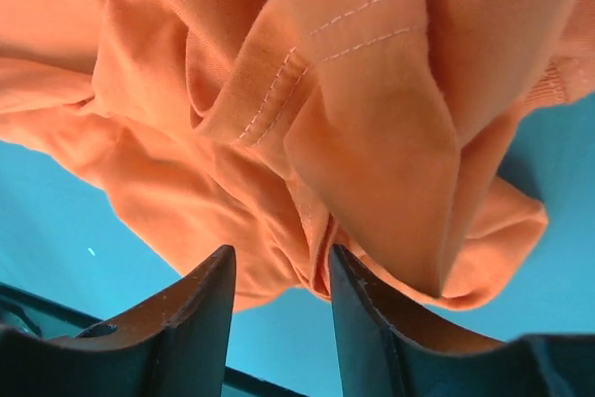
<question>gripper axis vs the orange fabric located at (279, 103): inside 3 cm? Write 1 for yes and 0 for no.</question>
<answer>0</answer>
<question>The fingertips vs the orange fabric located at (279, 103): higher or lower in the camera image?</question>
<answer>Lower.</answer>
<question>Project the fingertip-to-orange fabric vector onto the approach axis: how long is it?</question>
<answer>Approximately 1.0 cm.</answer>
